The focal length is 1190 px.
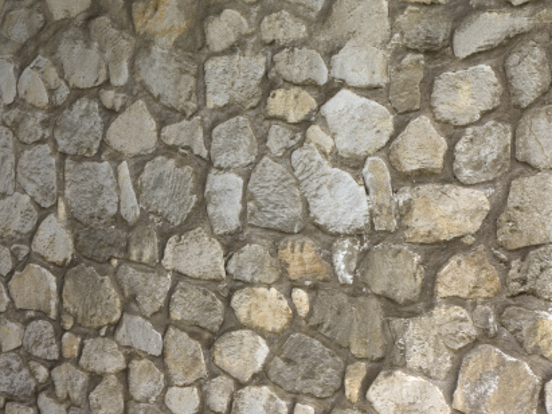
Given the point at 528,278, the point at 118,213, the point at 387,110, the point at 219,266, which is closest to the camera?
the point at 528,278

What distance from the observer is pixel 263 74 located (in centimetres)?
285

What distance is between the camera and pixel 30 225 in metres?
3.42

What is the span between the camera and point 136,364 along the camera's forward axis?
3198 millimetres

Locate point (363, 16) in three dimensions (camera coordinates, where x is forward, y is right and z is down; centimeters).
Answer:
(263, 19, -42)

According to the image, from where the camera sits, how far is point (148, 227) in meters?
3.13

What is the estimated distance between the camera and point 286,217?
2836 millimetres

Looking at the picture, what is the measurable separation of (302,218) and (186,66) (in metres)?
0.51

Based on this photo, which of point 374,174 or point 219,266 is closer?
point 374,174

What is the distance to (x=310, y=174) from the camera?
2.78 metres

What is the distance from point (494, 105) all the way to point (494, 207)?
21 centimetres

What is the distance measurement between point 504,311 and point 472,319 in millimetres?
81

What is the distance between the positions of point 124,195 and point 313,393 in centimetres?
77

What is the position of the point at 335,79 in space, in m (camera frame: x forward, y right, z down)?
(2.71, 0.13, -0.29)

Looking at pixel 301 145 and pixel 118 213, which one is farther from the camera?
pixel 118 213

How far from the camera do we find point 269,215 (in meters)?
2.87

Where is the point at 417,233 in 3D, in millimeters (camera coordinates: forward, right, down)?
(2614, 311, 58)

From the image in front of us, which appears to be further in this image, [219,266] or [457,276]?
[219,266]

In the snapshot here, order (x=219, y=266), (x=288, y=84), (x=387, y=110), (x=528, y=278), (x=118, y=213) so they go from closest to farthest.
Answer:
1. (x=528, y=278)
2. (x=387, y=110)
3. (x=288, y=84)
4. (x=219, y=266)
5. (x=118, y=213)

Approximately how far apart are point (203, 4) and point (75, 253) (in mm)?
819

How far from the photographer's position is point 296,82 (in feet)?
9.13

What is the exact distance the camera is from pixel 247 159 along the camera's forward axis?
2.89m

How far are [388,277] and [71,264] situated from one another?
1055 millimetres
